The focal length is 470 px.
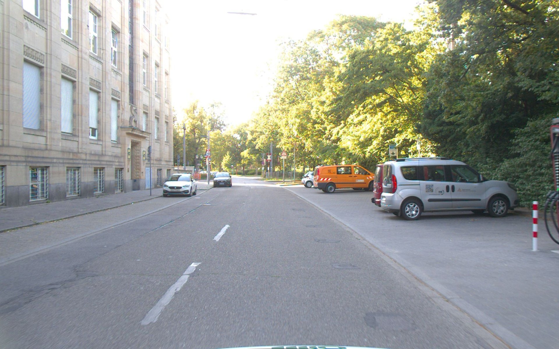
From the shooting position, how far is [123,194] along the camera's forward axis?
28421mm

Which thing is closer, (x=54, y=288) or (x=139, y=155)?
(x=54, y=288)

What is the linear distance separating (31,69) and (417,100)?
815 inches

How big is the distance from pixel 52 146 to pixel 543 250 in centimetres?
1972

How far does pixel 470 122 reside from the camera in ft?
63.6

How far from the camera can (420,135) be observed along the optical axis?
27.3m

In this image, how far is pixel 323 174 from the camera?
34.1 meters

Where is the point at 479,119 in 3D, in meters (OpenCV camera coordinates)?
(7.85, -1.98, 18.90)

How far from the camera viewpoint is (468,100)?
19.2 m

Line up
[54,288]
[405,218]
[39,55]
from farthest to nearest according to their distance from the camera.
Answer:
[39,55]
[405,218]
[54,288]

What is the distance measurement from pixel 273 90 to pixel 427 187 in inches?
1703

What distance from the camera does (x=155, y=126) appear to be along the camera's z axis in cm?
4010

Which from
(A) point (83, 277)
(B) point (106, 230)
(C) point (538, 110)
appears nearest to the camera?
(A) point (83, 277)

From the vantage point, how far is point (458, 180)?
585 inches

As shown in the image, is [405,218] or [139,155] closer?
[405,218]

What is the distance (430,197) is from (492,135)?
21.5ft

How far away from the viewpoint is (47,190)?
68.1 ft

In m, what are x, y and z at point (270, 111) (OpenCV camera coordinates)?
(-1.71, -7.44, 60.52)

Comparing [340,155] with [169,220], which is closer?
[169,220]

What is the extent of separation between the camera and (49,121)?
20.9m

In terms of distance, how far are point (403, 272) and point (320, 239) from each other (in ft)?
11.6

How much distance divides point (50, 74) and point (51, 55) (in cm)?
82

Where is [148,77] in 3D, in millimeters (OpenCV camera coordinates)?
(-10666, -7089, 37131)
